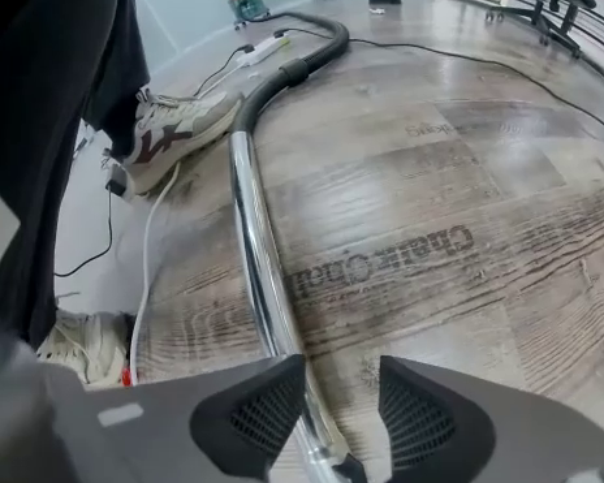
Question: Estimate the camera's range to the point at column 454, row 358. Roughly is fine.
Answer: 0.12 meters

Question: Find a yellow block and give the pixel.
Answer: I don't see the yellow block anywhere in the frame.

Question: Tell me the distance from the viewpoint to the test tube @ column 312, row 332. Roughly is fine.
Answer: There isn't a test tube in this view.

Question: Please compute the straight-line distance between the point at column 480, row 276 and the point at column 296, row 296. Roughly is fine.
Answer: 0.18 meters

